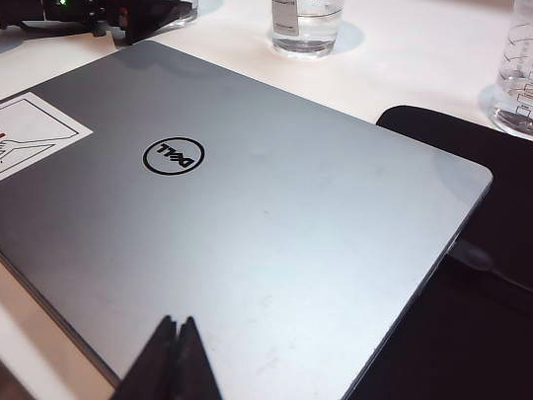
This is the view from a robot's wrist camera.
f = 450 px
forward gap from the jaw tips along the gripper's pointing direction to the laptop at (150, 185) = 6.2 inches
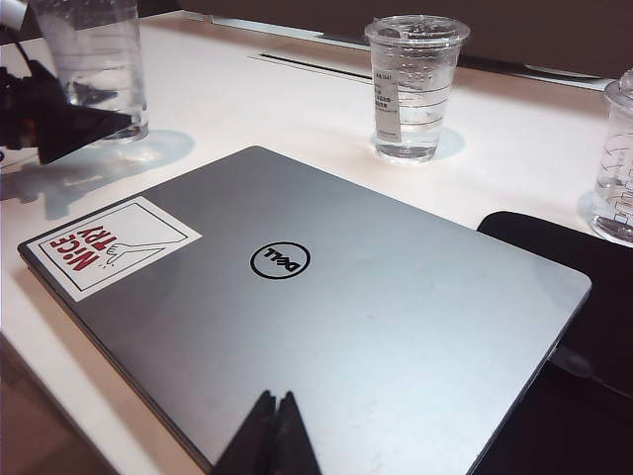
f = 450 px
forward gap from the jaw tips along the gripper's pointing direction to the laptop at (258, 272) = 6.7 inches
